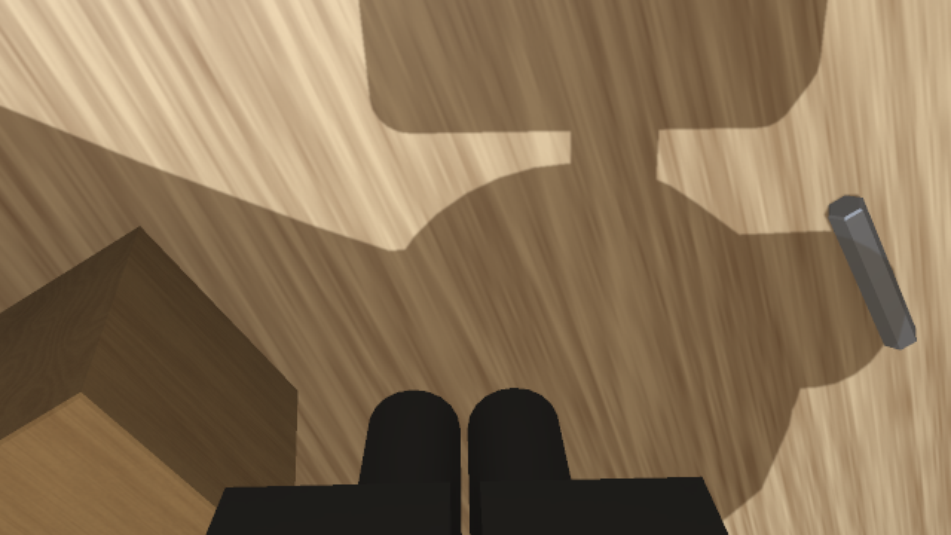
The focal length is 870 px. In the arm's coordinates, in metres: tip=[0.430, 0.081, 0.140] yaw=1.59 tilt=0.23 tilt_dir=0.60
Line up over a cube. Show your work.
Cube: pixel (132, 401)
Spot straight below the gripper: (409, 174)
Gap right in the image ≈ -0.049 m
Gap up in the image ≈ -0.015 m
Image right, in the arm's axes = (cos(yaw), sin(yaw)) = (cos(1.59), sin(1.59)) = (-0.019, 1.000)
Image up, in the arm's axes = (-sin(yaw), cos(yaw)) = (-1.000, -0.019)
Move = gap right * image right + gap up * image up = -0.049 * (-0.019, 1.000) + (-0.015) * (-1.000, -0.019) = (0.016, -0.049) m
Goal = tip + move = (0.430, 0.081) + (0.016, -0.049) = (0.446, 0.032) m
Length of the move = sqrt(0.016^2 + (-0.049)^2) = 0.052 m
Lined up before moving (within 0.02 m)? 0.052 >= 0.02, so no
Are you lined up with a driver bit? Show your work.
Driver bit: pixel (872, 271)
Spot straight below the gripper: (409, 174)
Gap right in the image ≈ 0.104 m
Gap up in the image ≈ -0.030 m
Image right, in the arm's axes = (cos(yaw), sin(yaw)) = (cos(1.59), sin(1.59)) = (-0.019, 1.000)
Image up, in the arm's axes = (-sin(yaw), cos(yaw)) = (-1.000, -0.019)
Move = gap right * image right + gap up * image up = 0.104 * (-0.019, 1.000) + (-0.030) * (-1.000, -0.019) = (0.028, 0.105) m
Goal = tip + move = (0.430, 0.081) + (0.028, 0.105) = (0.458, 0.186) m
Length of the move = sqrt(0.028^2 + 0.105^2) = 0.109 m
Lined up (within 0.02 m)? 0.109 >= 0.02, so no
